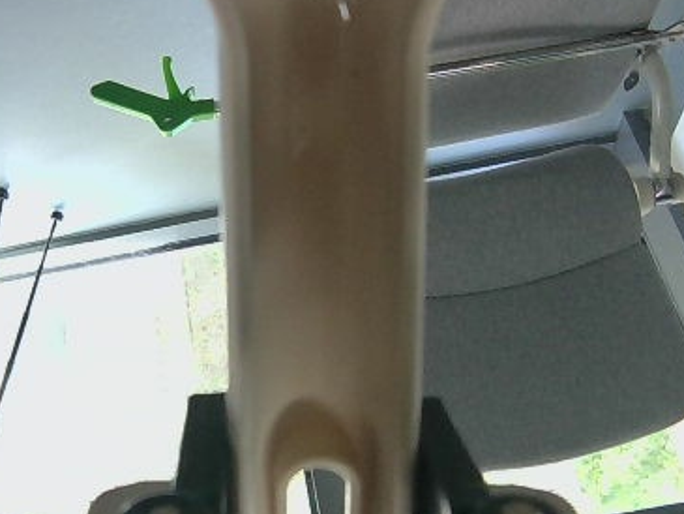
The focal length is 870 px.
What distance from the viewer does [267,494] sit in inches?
5.48

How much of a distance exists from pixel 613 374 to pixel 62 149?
3.787 ft

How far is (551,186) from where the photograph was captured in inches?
52.82

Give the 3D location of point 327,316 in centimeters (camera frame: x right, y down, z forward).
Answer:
(-0.2, 0.9, 13.3)

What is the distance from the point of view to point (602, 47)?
118.4 cm

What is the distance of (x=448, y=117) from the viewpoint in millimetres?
1249

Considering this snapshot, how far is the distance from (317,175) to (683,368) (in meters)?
1.299

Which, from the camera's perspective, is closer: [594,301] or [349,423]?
[349,423]

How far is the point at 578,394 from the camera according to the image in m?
1.292

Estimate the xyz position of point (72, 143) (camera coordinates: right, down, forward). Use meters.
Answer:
(-0.562, -0.237, 1.764)

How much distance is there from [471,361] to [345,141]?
119.8 centimetres

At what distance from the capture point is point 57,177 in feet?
6.046

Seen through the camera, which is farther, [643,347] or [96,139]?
[96,139]

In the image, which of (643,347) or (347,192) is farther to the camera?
(643,347)

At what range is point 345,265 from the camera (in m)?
0.132

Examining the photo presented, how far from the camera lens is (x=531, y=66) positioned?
3.932 feet

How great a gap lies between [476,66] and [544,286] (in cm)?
36.7

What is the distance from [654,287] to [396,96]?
1.314 meters

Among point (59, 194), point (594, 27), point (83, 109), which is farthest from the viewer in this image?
point (59, 194)

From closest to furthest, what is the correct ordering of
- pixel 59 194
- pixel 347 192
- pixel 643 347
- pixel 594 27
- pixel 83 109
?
pixel 347 192 → pixel 594 27 → pixel 643 347 → pixel 83 109 → pixel 59 194

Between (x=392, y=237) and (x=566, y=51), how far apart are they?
1118 millimetres

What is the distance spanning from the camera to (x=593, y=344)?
1.319 meters

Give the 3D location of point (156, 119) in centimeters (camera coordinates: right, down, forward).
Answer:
(-24.2, -18.0, 111.3)
